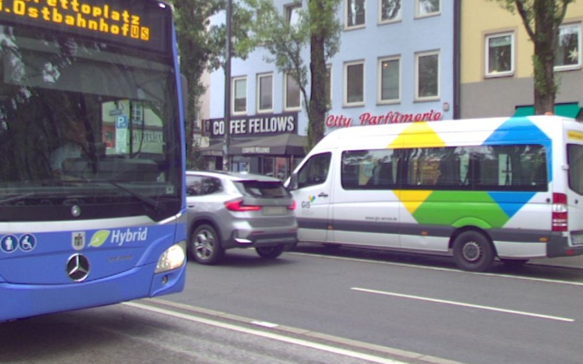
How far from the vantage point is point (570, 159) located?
999 cm

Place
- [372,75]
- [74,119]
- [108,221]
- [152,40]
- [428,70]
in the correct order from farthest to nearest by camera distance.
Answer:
[428,70] → [372,75] → [74,119] → [152,40] → [108,221]

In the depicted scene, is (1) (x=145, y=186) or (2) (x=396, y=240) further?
(2) (x=396, y=240)

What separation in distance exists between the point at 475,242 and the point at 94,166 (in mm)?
7244

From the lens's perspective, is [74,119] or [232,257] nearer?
[74,119]

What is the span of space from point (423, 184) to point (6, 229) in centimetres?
812

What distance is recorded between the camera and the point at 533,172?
10229mm

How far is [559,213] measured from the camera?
997cm

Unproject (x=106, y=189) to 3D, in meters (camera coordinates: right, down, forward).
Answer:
(-1.56, 0.06, 5.43)

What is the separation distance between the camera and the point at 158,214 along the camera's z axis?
5.90 meters

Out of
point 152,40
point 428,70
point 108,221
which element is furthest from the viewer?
point 428,70

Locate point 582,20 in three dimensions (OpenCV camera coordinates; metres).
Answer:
(9.30, -5.02, 20.62)

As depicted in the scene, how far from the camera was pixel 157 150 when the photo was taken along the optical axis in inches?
244

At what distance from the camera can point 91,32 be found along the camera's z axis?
18.3 ft

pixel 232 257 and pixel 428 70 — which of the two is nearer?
pixel 232 257

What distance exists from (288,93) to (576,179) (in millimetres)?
19847

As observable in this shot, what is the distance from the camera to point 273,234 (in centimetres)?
1027

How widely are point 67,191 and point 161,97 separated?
136cm

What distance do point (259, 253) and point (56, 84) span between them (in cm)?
556

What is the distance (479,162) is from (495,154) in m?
0.36

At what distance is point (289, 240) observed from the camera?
10388 mm

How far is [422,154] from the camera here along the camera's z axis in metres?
11.6

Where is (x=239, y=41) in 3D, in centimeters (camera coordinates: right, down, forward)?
(-185, -491, 2304)
